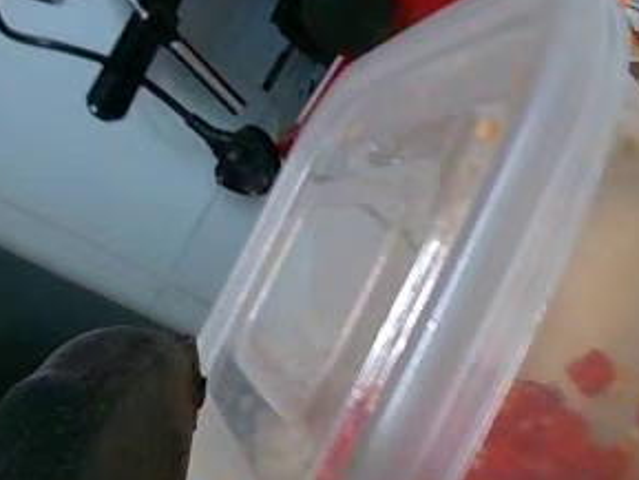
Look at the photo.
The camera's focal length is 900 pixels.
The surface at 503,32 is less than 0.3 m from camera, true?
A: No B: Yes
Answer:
B
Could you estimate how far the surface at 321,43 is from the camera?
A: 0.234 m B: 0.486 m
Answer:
B
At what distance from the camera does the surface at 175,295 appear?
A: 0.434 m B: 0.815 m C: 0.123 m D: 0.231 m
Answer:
B
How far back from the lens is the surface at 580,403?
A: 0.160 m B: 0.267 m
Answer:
A
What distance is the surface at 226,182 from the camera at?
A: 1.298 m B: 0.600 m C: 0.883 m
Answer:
B
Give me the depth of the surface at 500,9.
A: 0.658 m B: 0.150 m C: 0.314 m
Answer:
B
